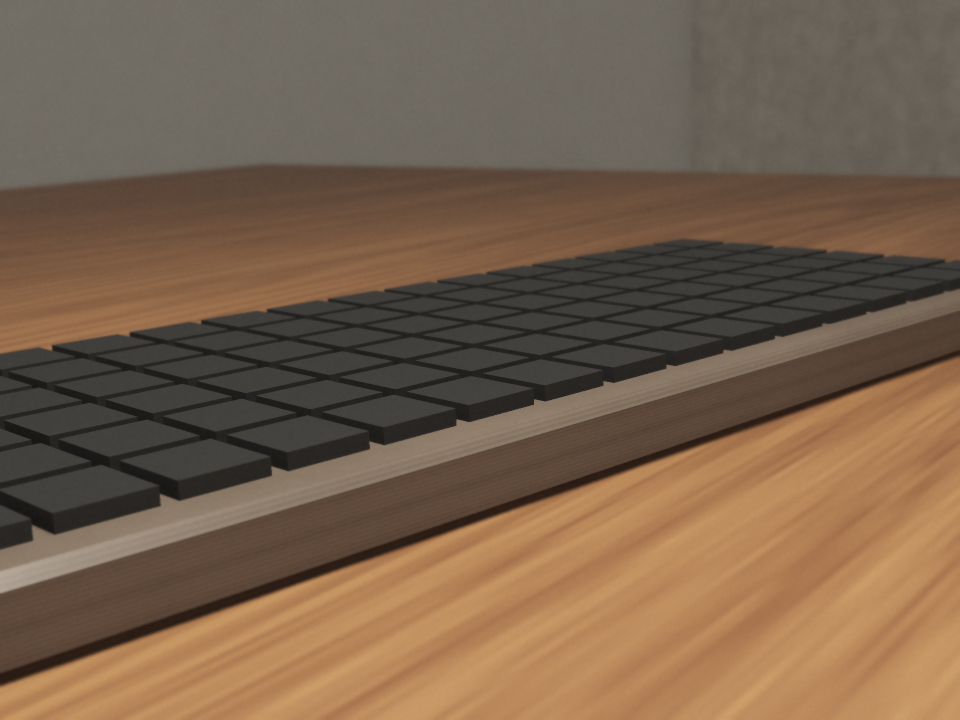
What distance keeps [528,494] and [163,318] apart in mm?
227

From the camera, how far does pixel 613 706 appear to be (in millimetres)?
156

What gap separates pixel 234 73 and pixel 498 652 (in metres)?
3.72

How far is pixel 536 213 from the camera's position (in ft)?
2.34

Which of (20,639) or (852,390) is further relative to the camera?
(852,390)

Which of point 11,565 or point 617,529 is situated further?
point 617,529

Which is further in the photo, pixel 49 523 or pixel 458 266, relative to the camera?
pixel 458 266

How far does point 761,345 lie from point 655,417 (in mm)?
47

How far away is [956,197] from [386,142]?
3304 mm

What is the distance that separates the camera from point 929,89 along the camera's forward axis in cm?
336.7

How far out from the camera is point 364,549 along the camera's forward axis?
204mm

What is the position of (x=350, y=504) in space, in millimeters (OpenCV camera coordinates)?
(-19, 21, 201)

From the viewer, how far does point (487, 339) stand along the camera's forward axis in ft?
0.94

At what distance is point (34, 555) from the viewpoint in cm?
17.1

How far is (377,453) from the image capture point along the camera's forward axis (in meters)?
0.21

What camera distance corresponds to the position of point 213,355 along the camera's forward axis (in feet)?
0.91

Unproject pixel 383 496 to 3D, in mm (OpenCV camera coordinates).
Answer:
(-15, 21, 206)

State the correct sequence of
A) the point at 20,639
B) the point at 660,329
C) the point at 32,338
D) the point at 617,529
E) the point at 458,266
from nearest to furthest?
the point at 20,639 → the point at 617,529 → the point at 660,329 → the point at 32,338 → the point at 458,266

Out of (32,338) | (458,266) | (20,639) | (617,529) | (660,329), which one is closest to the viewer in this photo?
(20,639)

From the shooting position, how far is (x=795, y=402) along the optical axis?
0.28 meters

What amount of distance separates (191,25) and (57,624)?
12.095 ft

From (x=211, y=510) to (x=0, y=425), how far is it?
6.4 cm

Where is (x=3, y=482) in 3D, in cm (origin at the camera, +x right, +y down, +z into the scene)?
(-6.8, 1.7, 19.3)
